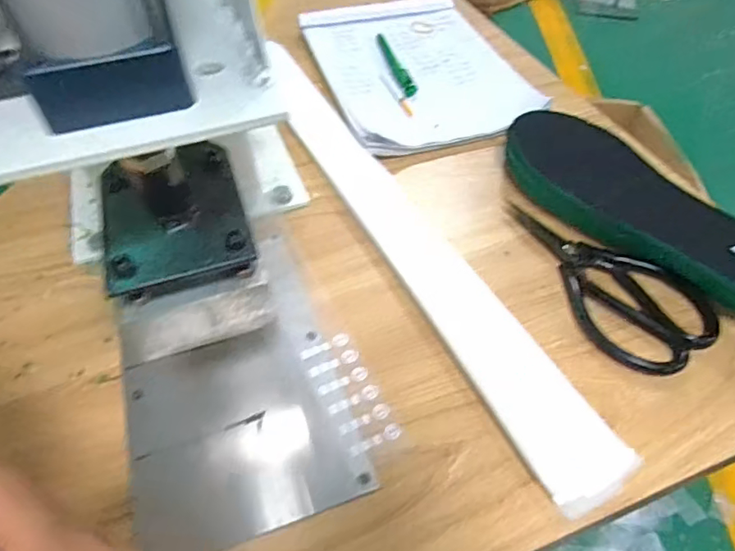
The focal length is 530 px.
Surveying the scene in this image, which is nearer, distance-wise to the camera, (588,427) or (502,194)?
(588,427)

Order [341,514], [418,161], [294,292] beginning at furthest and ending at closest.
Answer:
[418,161] > [294,292] > [341,514]

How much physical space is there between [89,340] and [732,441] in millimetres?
451

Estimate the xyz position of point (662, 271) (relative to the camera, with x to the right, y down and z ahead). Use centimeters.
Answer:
(23.2, -0.3, 41.1)

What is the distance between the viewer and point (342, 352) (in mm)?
384

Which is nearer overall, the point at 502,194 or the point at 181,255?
the point at 181,255

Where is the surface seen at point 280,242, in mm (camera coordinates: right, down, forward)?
(-75, -29, 456)

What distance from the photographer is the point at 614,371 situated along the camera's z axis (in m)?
0.369

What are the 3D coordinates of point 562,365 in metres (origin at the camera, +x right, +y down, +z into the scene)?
(0.140, 0.064, 0.376)

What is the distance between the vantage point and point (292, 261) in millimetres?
442

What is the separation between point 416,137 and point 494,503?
1.178ft

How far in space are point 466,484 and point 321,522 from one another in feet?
0.295

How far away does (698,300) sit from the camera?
0.400m

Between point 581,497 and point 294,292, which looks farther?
point 294,292

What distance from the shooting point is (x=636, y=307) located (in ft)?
1.324

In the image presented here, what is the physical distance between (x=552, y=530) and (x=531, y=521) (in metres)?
0.012

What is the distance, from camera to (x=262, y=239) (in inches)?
17.98

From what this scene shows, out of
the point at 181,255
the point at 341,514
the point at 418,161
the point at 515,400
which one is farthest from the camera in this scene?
the point at 418,161

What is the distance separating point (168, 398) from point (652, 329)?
35.2cm

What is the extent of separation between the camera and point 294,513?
1.029 ft

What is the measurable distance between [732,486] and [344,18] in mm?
1141

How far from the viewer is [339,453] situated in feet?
1.104

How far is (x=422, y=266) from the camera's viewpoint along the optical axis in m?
0.426
